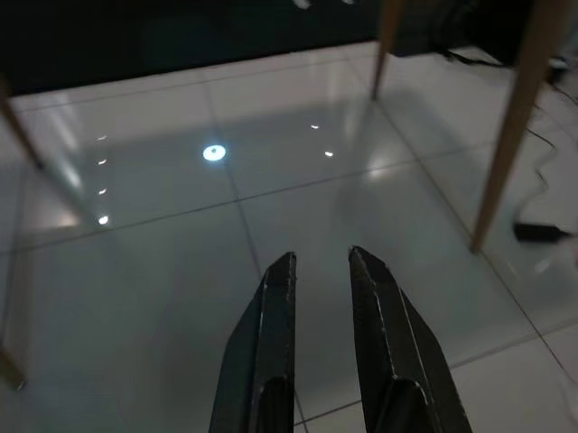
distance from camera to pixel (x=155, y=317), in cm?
82.2 centimetres
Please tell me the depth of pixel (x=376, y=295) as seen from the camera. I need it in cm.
8.4 centimetres
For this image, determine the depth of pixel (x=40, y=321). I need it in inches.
32.1 inches
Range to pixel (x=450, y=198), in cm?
100.2 centimetres
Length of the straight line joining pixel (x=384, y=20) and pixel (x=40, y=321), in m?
1.171 metres
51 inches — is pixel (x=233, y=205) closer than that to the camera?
Yes
